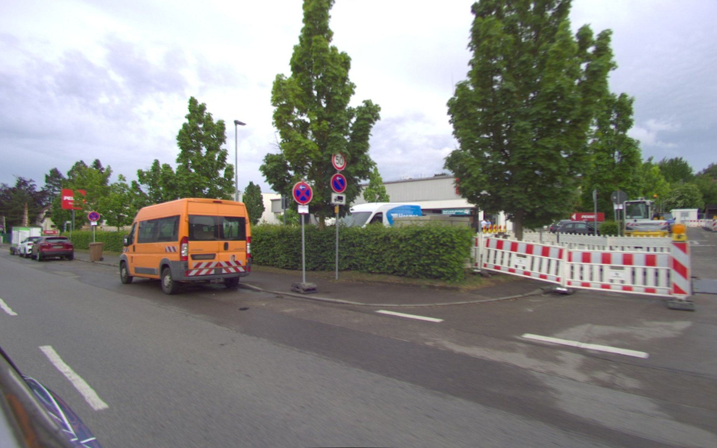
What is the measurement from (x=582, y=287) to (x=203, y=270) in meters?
9.39

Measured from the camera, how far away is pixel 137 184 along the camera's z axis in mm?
24328

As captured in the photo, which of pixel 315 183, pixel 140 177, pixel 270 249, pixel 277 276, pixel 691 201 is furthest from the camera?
pixel 691 201

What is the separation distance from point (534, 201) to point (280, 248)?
892 cm

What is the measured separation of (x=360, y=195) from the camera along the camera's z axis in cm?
1423

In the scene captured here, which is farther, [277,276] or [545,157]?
[277,276]

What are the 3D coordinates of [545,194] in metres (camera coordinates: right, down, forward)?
(5.61, -0.79, 10.84)

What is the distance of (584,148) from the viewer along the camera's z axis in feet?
32.4

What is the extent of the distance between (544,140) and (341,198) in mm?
6151

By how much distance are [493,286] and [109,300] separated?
9692 millimetres

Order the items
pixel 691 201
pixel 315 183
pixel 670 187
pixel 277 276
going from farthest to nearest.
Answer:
pixel 691 201, pixel 670 187, pixel 277 276, pixel 315 183

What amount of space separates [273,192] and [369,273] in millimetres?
4655

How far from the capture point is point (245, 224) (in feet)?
34.8

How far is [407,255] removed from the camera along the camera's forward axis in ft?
34.8

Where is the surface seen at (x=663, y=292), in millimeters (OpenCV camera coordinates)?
(6476, 1409, 7773)

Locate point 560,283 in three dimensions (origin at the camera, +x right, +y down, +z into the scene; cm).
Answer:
(510, 144, 916)

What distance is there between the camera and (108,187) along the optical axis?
3469 cm

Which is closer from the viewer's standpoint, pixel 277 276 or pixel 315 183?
pixel 315 183

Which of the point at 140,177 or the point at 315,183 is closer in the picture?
the point at 315,183

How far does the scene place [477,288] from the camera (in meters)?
9.49

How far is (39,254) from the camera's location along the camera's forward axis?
23313 millimetres

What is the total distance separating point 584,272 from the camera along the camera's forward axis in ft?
43.3

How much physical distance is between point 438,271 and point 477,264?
131 cm
